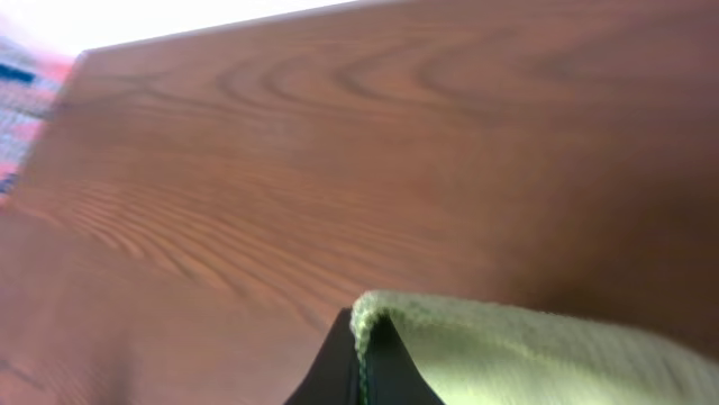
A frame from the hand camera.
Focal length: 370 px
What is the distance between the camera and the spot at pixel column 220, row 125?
The camera is 46.1 centimeters from the spot at pixel column 220, row 125.
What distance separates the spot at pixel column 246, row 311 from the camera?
About 34.4 centimeters.
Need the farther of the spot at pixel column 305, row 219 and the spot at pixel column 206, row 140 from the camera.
It would be the spot at pixel column 206, row 140.
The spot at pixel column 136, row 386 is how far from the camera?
I'd say 37.8 centimeters.
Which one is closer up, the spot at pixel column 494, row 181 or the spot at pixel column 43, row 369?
Going with the spot at pixel column 494, row 181.
